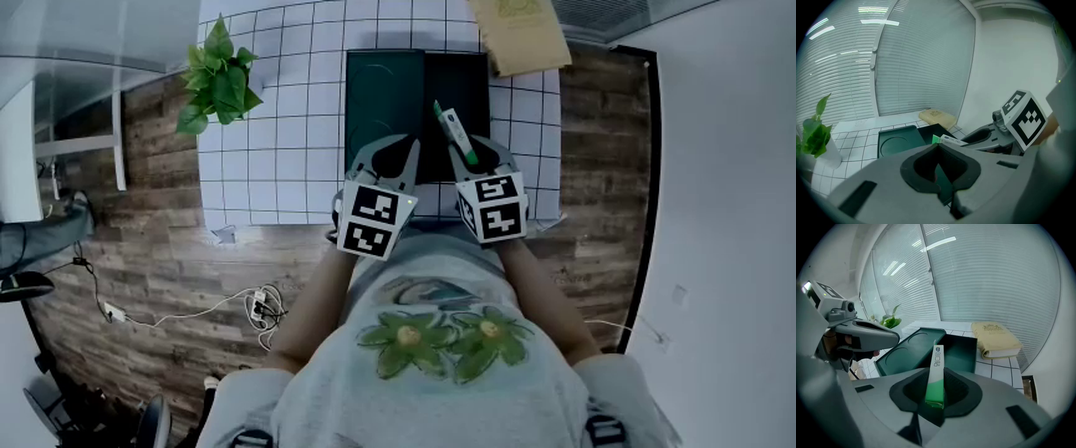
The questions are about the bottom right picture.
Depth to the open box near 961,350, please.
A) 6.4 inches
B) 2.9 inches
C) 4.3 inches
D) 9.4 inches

D) 9.4 inches

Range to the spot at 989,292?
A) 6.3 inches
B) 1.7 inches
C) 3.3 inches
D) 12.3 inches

D) 12.3 inches

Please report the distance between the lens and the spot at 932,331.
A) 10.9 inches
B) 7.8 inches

A) 10.9 inches

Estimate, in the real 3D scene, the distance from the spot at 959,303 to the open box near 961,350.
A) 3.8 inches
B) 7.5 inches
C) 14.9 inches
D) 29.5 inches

C) 14.9 inches

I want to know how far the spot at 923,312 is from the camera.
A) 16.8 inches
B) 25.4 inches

B) 25.4 inches

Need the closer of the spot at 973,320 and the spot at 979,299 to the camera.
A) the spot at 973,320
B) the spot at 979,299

B) the spot at 979,299

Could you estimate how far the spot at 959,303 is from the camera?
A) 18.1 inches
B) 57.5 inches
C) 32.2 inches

A) 18.1 inches

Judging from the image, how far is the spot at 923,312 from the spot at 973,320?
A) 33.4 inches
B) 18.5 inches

B) 18.5 inches

